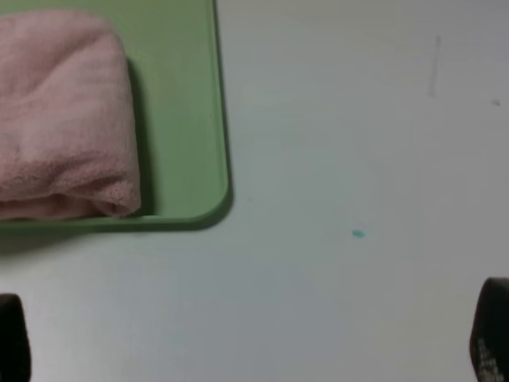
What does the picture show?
A folded pink cloth lies on a green tray on a white, slightly marked surface, with dark gripper tips at the lower edges.
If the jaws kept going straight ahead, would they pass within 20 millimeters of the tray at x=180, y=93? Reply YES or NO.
NO
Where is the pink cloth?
The pink cloth is on the green tray.
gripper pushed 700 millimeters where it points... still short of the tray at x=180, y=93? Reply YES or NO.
NO
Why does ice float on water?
Ice floats because it is less dense than liquid water.
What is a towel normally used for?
A towel is normally used for drying or wiping things.
